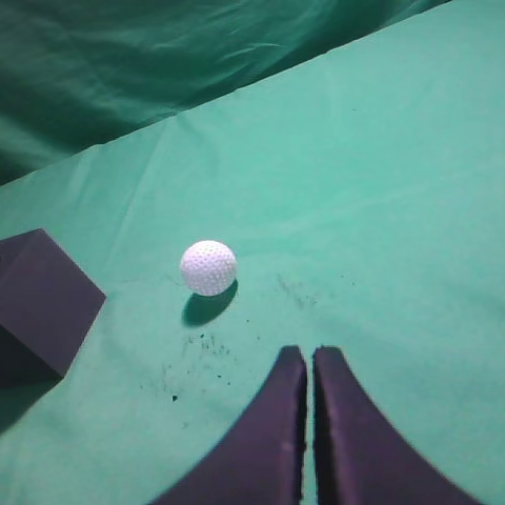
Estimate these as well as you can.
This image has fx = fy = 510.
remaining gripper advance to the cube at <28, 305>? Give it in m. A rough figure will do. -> 0.21 m
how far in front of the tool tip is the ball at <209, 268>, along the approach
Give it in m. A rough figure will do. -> 0.21 m
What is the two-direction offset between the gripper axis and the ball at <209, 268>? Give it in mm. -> 61 mm left, then 93 mm down
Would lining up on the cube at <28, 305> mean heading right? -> No
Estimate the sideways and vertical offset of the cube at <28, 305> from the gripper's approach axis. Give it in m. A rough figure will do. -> 0.19 m left, then 0.12 m down
